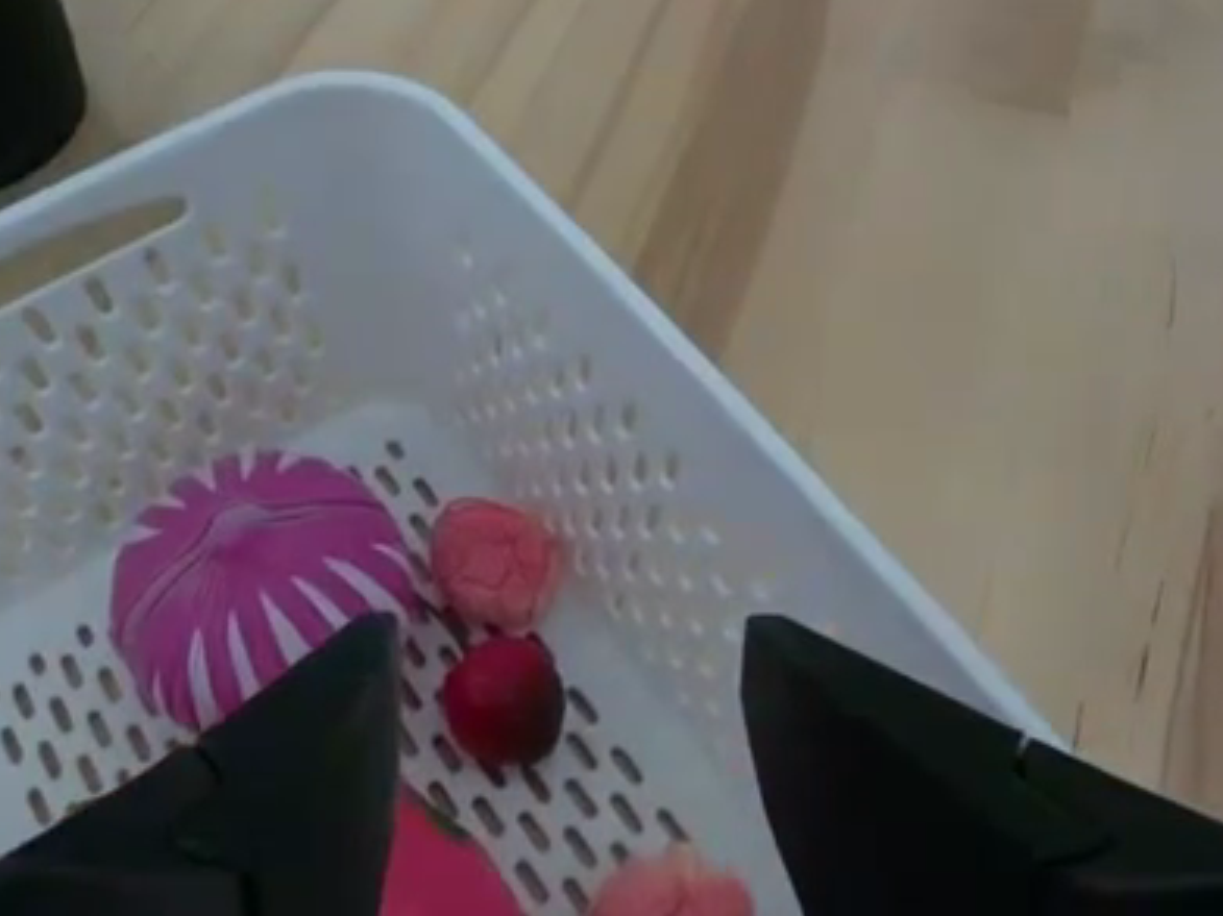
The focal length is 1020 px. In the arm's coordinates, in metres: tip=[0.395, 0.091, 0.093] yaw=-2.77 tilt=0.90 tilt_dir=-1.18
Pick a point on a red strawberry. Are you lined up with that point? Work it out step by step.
Red strawberry: at (508, 692)
Going straight down, the gripper lands at: (552, 854)
Offset right in the image ~ -0.008 m
Offset up in the image ~ 0.024 m
Image right, in the arm's axes = (cos(yaw), sin(yaw)) = (cos(-2.77), sin(-2.77)) = (-0.932, -0.363)
Image up, in the arm's axes = (-sin(yaw), cos(yaw)) = (0.363, -0.932)
Move = offset right * image right + offset up * image up = -0.008 * (-0.932, -0.363) + 0.024 * (0.363, -0.932) = (0.016, -0.019) m
Target = tip + move = (0.395, 0.091) + (0.016, -0.019) = (0.411, 0.072) m
Distance to move = sqrt(0.016**2 + (-0.019)**2) = 0.025 m
Lined up (within 0.02 m)? 0.025 >= 0.02, so no
